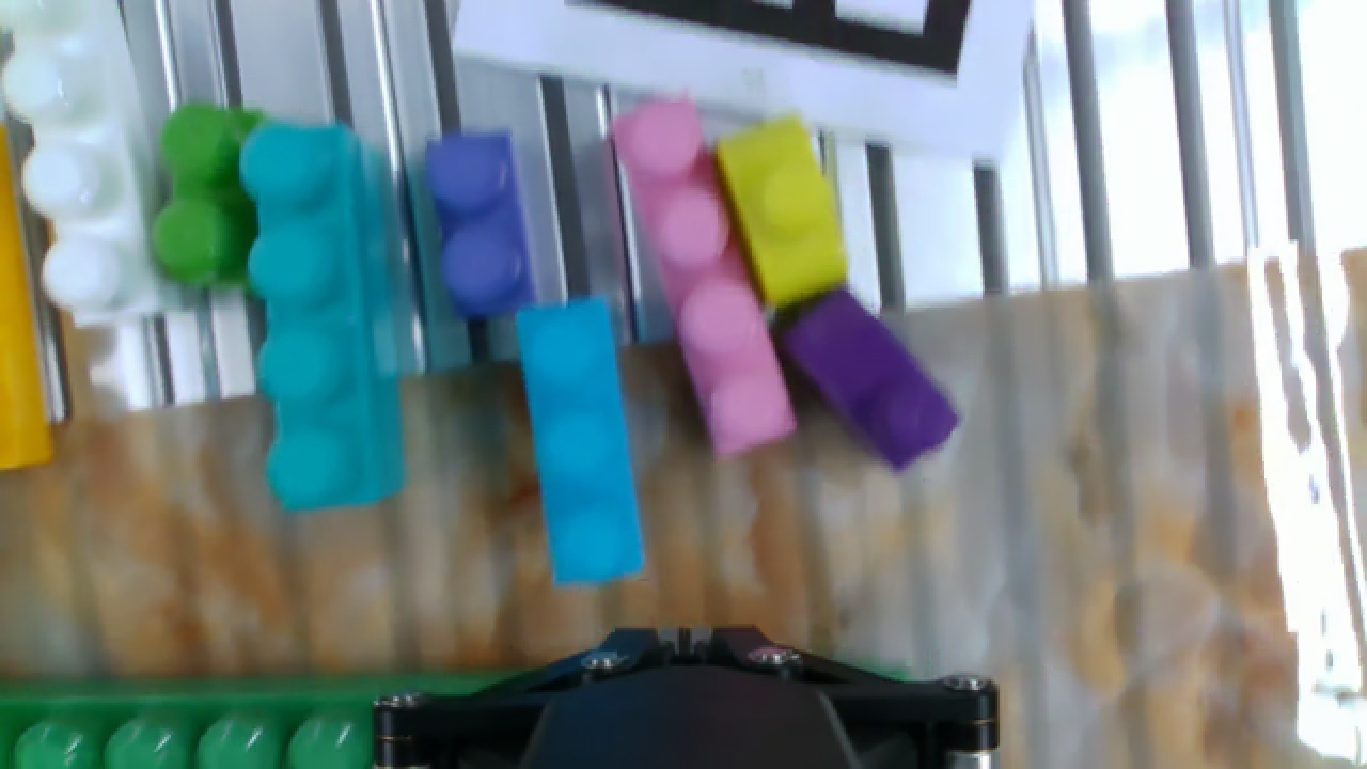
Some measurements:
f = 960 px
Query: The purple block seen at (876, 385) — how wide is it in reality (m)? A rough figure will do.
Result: 0.03 metres
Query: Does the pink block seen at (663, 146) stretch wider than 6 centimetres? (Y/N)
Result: N
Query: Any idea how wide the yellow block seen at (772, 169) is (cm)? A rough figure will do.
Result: 3 centimetres
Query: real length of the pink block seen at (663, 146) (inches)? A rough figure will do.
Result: 5 inches
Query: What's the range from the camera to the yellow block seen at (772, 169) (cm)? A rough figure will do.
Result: 32 centimetres
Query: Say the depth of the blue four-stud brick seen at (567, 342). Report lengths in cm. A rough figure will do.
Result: 32 centimetres
